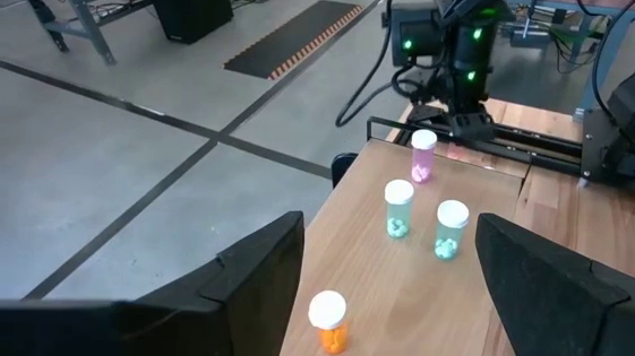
Prompt: Is moving the gripper left a move away from the orange medicine bottle at (328, 305)?
Response: No

Prompt: Which vertical direction in the image is the pink bottle at (423, 136) from the orange medicine bottle at (328, 305)? Answer up or down.
Response: up

Prompt: In the photo, do the fingertips sit to the right or to the left of the pink bottle at (423, 136)?
Response: left

